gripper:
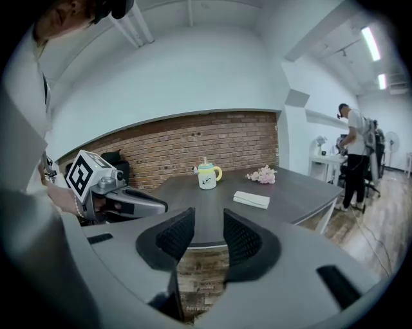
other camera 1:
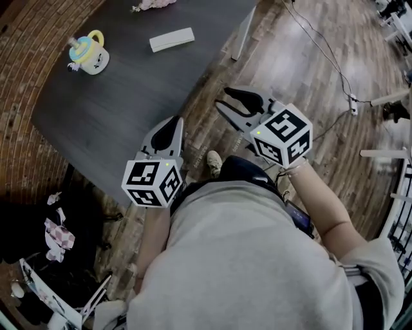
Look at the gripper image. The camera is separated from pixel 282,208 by 32.5 centimeters.
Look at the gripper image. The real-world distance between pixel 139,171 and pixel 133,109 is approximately 77.8 centimeters.
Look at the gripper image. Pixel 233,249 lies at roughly 7.8 centimeters from the camera.
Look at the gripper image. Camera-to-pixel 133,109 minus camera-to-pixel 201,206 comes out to 46.8 centimeters.
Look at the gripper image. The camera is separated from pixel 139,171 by 115.0 centimeters.
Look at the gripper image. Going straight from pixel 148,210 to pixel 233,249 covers 13.9 centimeters.
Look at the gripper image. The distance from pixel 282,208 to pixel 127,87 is 187.4 centimeters.
